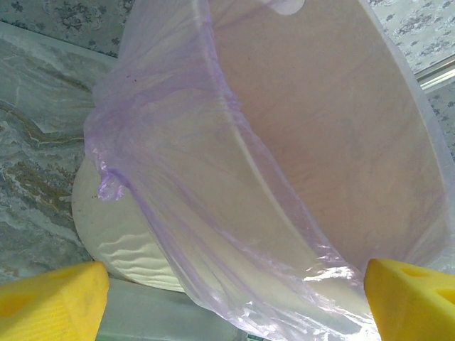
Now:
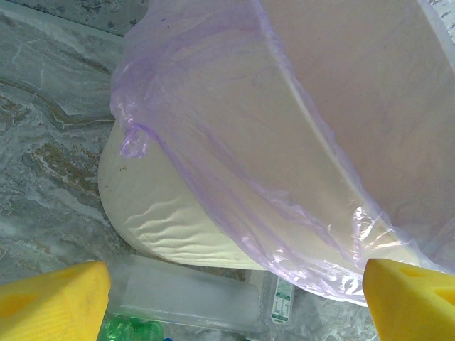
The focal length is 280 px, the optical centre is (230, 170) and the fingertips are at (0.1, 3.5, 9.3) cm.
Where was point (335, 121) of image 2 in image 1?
[310, 145]
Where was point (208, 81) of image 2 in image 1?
[173, 136]
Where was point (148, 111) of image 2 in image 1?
[120, 160]
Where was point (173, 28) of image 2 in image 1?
[139, 82]
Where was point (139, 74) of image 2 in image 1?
[111, 124]
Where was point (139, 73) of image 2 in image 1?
[111, 123]
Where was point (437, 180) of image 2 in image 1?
[403, 207]
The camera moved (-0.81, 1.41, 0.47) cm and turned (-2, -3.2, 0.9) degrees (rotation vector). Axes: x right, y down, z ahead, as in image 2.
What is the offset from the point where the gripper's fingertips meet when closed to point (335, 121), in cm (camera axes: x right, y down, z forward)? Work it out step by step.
Match in image 1: (310, 145)
Lens distortion: small, but the shift is too small to rely on once the turn is undone
Depth by eye ≈ 31.7 cm
Right of the camera ≈ 12.0 cm
Down from the camera ≈ -5.7 cm
Offset = (right, down, depth) − fingertips = (12.0, -5.7, 31.7) − (0.1, 3.5, 9.3) = (11.9, -9.2, 22.4) cm
Between the fingers? no
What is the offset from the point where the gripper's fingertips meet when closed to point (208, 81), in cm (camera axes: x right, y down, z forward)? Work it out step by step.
Match in image 1: (173, 136)
Lens distortion: small
Without the rotation = (173, 136) rotated by (2, 3.2, -0.9) degrees = (188, 127)
Parallax in y = 127 − 81 = 46 px
Pixels from centre = 127 − 170 = -43 px
Depth = (focal length × move down − pixels from centre × move ahead) / parallax = (280 × 1.41 − (-43) × 0.47) / 46 = (394.8 − (-20.21)) / 46 = 415.01 / 46 = 9.0 cm
Right of the camera = (x − centre x) × depth / focal length = (208 − 230) × 9.0 / 280 = -0.7 cm
Down from the camera = (y − centre y) × depth / focal length = (81 − 170) × 9.0 / 280 = -2.9 cm
Offset = (right, down, depth) − fingertips = (-0.7, -2.9, 9.0) − (0.1, 3.5, 9.3) = (-0.8, -6.4, -0.3) cm
Between the fingers? no
